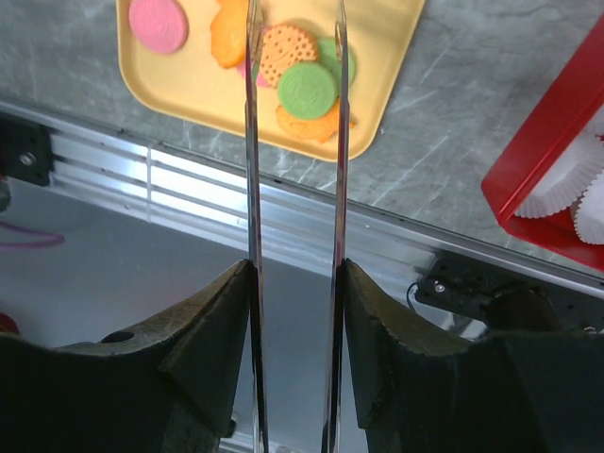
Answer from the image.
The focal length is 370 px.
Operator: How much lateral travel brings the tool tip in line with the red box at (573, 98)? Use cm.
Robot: 18.3 centimeters to the right
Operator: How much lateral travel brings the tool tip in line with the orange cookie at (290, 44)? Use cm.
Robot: 1.0 centimeters to the left
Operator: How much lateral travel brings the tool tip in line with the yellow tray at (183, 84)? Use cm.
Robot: 10.5 centimeters to the left
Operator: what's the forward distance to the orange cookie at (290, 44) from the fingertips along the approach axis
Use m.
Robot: About 0.193 meters
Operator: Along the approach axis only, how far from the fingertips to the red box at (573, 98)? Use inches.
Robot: About 5.7 inches
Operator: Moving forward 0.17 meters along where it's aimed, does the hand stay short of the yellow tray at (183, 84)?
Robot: Yes
